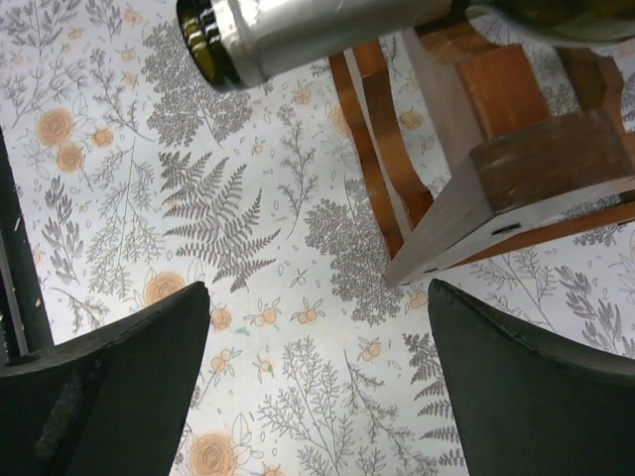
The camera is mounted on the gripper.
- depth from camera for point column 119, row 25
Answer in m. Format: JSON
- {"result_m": 0.412}
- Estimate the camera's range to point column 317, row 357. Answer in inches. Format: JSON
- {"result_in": 13.1}
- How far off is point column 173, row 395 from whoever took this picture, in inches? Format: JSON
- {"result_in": 4.5}
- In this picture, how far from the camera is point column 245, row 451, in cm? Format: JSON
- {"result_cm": 32.4}
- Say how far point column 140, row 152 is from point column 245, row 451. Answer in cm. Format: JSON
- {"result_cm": 29.5}
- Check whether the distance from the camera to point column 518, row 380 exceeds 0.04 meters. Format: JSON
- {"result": true}
